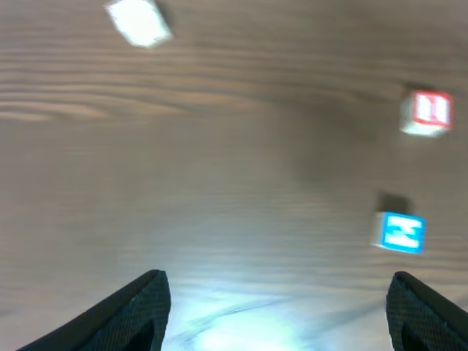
**Question:** Sideways distance, fingertips to the white block near x=141, y=25 (mm)? Reply in plain English.
**Answer:** Measured sideways from the fingers, the position of the white block near x=141, y=25 is 127 millimetres left.

**Question:** How far in front of the end effector tip, along its axis, is the white block near x=141, y=25 (mm)? Reply in plain English.
**Answer:** Only counting the approach direction, the white block near x=141, y=25 is forward of the fingertip plane by 259 millimetres.

**Question:** How far above or below the gripper's pointing line does the white block near x=141, y=25 sit in the in-hand camera (mm)? Reply in plain English.
**Answer:** On the wrist cam picture, the white block near x=141, y=25 is away from where the fingers aim, vertically, by 68 millimetres up.

